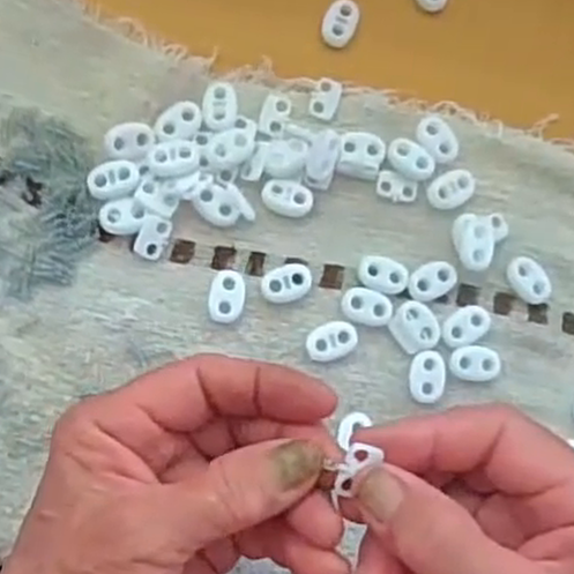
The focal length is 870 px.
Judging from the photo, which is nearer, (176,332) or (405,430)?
(405,430)

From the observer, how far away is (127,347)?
365 mm

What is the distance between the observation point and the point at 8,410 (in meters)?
0.356

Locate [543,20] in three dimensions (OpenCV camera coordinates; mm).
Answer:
(121, -126, 412)

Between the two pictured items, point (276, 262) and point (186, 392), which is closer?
point (186, 392)

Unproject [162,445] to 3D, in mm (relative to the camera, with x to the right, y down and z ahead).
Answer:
(-41, 52, 286)

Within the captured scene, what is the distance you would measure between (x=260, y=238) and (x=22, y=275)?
103 mm

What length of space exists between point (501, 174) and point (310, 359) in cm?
12.4

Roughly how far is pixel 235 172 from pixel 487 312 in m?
0.127

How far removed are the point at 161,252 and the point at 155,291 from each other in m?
0.017

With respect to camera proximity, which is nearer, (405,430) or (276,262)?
(405,430)

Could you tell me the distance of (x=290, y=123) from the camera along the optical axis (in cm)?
38.4

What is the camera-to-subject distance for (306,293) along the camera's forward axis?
37.5cm

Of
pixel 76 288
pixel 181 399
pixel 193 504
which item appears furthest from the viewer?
pixel 76 288

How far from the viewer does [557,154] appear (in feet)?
1.319

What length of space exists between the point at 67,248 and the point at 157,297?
0.043 m

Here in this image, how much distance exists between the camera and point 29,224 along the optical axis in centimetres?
36.4

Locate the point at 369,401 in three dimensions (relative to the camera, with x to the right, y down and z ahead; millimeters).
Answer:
(36, 50, 378)

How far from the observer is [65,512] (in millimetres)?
264

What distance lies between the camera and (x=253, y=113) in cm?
38.3

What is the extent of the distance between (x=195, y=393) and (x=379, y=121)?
0.543 feet

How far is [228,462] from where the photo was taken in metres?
0.272

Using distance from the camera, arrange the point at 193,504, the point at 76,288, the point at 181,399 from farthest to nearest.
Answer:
the point at 76,288 → the point at 181,399 → the point at 193,504
